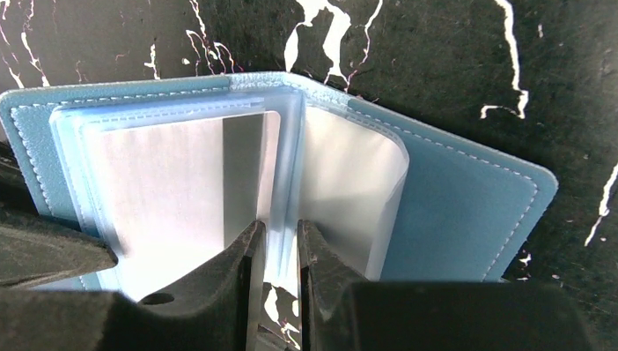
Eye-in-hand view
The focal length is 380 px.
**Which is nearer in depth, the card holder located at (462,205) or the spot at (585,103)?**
the spot at (585,103)

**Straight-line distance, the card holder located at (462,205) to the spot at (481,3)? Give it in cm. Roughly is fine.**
5 centimeters

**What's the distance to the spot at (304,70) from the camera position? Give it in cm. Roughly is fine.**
12 centimeters

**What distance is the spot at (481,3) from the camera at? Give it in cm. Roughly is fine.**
9 centimeters

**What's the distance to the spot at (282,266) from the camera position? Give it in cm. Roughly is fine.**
16 centimeters

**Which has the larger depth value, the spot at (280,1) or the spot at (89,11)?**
the spot at (89,11)

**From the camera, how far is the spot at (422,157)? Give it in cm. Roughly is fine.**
11 centimeters

